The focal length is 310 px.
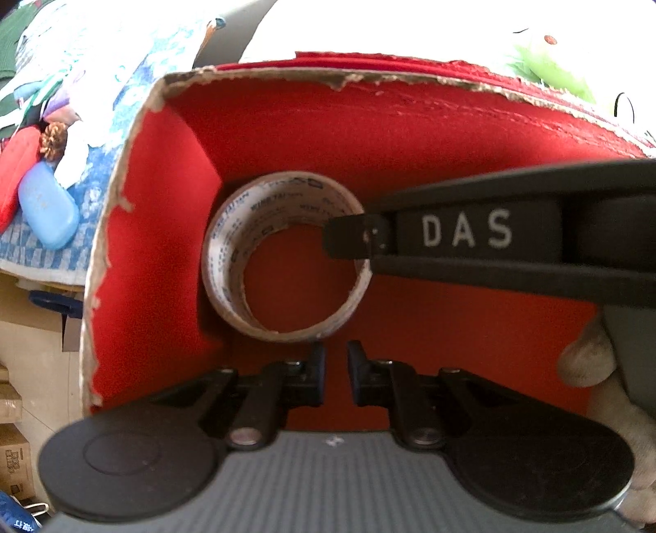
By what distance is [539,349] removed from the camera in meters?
0.183

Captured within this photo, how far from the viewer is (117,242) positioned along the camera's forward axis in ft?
0.237

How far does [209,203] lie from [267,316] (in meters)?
0.080

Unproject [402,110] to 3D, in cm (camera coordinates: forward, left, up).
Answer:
(9.9, -2.4, 5.9)

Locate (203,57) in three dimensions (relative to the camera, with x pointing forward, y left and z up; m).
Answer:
(0.313, 0.184, 0.295)

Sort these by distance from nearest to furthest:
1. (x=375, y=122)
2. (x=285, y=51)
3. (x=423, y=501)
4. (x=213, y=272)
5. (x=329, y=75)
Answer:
(x=423, y=501) → (x=329, y=75) → (x=375, y=122) → (x=213, y=272) → (x=285, y=51)

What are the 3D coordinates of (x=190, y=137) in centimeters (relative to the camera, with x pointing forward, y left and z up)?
(11.0, 6.3, 5.7)

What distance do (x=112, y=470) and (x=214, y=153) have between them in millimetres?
131

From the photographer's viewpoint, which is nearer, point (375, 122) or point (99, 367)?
point (99, 367)

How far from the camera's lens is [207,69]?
8.0 centimetres

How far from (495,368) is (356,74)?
19.2 centimetres

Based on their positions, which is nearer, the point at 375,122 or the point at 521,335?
the point at 375,122

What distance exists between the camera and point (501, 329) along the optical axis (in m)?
0.188

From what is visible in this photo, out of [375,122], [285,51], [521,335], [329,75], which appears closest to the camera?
[329,75]

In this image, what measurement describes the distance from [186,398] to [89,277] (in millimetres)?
44

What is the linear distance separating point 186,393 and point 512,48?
482 millimetres

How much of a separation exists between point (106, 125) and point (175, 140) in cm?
27.9

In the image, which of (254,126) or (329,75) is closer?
(329,75)

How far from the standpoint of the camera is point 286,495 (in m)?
0.042

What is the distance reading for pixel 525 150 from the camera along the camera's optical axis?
11.1cm

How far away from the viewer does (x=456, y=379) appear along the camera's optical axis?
0.281 ft

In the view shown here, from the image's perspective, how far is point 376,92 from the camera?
0.091 meters

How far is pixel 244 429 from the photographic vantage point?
6.1 cm
